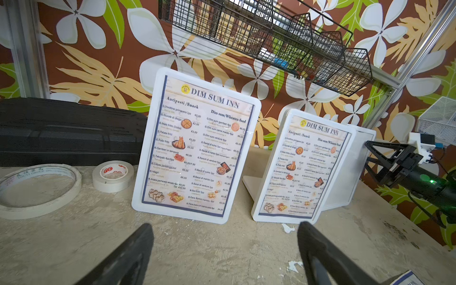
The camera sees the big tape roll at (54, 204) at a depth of 0.227m.
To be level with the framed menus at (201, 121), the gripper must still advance 0.180m.
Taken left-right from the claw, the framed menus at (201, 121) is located 0.040m left.
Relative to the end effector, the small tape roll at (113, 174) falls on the left.
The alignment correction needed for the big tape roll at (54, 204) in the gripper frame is 0.246m left and 0.090m down.
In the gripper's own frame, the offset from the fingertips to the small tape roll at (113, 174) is 0.218m left, 0.104m down and 0.183m forward.
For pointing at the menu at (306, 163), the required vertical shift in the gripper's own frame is down.
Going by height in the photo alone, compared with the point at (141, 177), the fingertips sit lower.
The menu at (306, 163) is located 0.275m from the end effector's fingertips.
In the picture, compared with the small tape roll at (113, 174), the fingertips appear lower.
